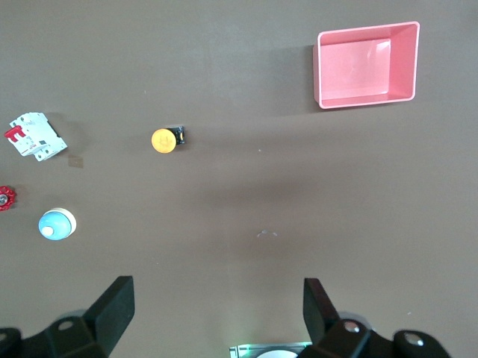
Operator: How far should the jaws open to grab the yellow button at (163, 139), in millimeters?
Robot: around 37 mm
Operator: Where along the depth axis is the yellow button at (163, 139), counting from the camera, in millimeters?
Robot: around 456 mm
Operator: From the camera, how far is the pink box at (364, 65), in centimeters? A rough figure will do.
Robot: around 49 cm
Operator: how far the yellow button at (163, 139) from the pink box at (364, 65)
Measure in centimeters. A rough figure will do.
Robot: around 36 cm
